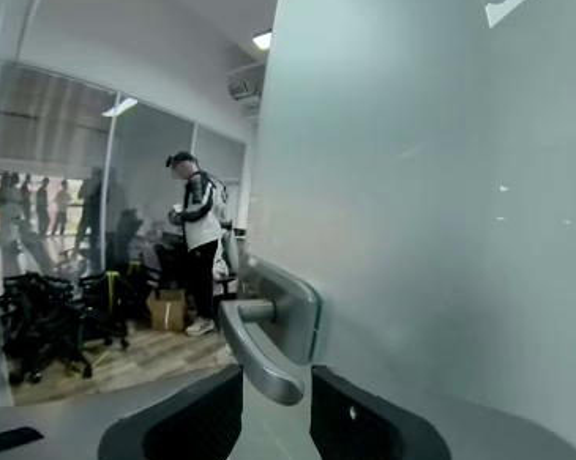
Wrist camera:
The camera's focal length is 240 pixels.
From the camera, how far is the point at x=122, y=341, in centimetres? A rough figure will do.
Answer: 133 cm or so.
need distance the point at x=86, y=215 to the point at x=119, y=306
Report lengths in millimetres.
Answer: Best guess: 942 mm.
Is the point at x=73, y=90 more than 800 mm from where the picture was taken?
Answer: Yes
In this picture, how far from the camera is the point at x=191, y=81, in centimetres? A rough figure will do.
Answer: Roughly 268 cm from the viewpoint.
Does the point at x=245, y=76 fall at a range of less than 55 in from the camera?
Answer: No
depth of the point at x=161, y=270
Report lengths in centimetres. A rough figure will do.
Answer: 207 cm, roughly.
